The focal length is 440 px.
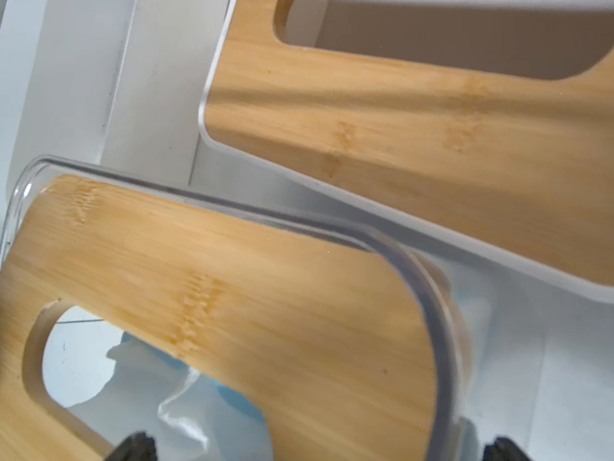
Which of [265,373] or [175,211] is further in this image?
[175,211]

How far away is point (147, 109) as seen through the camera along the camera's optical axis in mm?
244

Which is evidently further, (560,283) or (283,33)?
(283,33)

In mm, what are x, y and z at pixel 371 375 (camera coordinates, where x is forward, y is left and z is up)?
(89, -13, -27)

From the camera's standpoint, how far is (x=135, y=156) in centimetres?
24.3

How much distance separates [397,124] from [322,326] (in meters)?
0.07

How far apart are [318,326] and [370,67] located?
0.09 meters

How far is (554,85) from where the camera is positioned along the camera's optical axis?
0.11 m

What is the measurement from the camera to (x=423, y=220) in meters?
0.13

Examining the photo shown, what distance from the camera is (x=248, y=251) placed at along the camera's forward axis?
0.11 metres

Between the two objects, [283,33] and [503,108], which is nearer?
[503,108]

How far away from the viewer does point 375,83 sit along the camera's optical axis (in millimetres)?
140

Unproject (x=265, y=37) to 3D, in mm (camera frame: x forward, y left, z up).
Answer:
(172, 17, 72)

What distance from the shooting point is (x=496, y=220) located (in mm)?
115

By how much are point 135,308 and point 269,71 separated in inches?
3.81

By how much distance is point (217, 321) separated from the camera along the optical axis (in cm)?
11.0

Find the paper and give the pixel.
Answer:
(178,417)

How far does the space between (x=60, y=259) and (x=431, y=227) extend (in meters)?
0.12
